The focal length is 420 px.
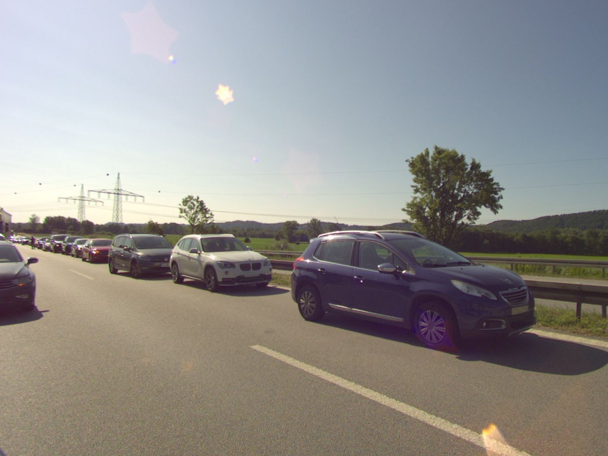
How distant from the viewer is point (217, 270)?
11.1m

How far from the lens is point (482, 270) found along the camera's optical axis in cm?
558

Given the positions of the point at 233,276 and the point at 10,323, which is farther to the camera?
the point at 233,276

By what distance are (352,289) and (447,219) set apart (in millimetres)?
24656

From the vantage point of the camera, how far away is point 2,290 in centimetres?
794

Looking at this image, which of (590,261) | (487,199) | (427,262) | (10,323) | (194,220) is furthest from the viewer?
(194,220)

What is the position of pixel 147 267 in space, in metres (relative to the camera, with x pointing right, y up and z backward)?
(-5.66, -1.38, -15.40)

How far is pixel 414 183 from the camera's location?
1244 inches

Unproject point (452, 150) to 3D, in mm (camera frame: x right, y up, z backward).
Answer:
(10732, 5430, -30166)

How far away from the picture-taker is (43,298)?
10639 mm

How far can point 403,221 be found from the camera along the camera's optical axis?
101 ft

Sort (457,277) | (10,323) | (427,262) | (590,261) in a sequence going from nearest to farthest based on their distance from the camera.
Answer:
(457,277)
(427,262)
(10,323)
(590,261)

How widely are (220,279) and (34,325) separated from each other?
4.45m

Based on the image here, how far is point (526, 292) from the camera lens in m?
5.42

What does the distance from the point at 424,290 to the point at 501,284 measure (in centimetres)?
94

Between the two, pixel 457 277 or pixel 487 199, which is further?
pixel 487 199

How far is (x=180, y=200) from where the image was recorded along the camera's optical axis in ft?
229

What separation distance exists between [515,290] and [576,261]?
16020 millimetres

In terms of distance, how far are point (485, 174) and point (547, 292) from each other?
2376 centimetres

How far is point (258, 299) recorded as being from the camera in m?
10.0

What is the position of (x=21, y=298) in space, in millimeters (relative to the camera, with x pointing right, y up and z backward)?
(-5433, -1310, -8275)

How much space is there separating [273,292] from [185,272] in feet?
10.7

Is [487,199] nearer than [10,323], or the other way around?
[10,323]
